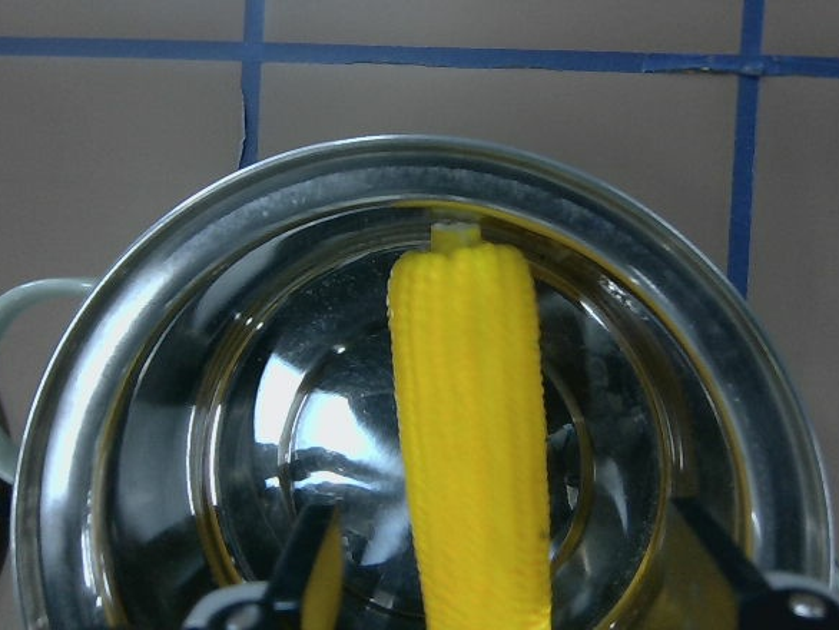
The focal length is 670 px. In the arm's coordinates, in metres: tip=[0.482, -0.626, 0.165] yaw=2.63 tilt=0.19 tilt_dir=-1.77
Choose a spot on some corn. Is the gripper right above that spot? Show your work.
Corn: at (471, 430)
Spot straight below the gripper: (500, 468)
Offset right in the picture ≈ -0.009 m
Offset up in the picture ≈ 0.013 m
Picture right, in the arm's axes = (cos(yaw), sin(yaw)) = (cos(2.63), sin(2.63)) = (-0.872, 0.490)
Picture up, in the arm's axes = (-sin(yaw), cos(yaw)) = (-0.490, -0.872)
Move = offset right · picture right + offset up · picture up = -0.009 · (-0.872, 0.490) + 0.013 · (-0.490, -0.872) = (0.001, -0.016) m
Goal = tip + move = (0.482, -0.626) + (0.001, -0.016) = (0.483, -0.642) m
Distance to move = √(0.001² + (-0.016)²) = 0.016 m
Lined up (within 0.02 m)? 0.016 < 0.02, so yes
